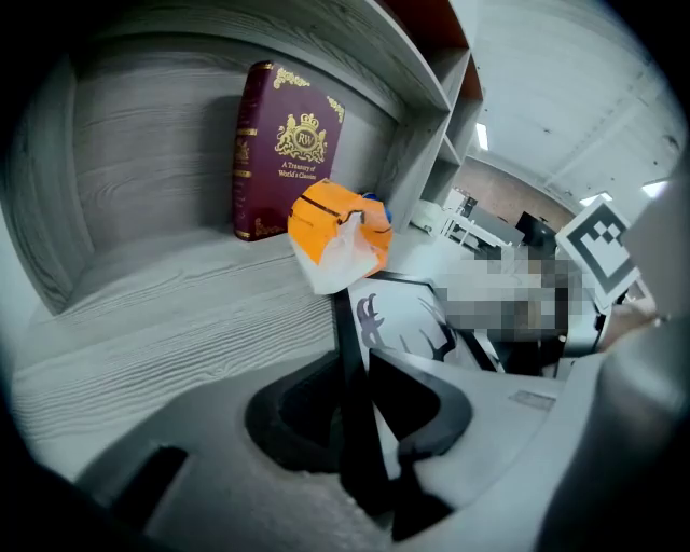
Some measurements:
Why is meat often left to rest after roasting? To help it keep its juices
Camera-to-point 451,345 range in cm? The camera is separated from point 451,345 by 14.2 cm.
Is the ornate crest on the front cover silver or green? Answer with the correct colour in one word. Gold
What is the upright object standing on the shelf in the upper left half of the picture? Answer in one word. Book
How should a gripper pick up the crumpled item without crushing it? Pinch it gently and lift slowly, since it looks light and easily squashed.
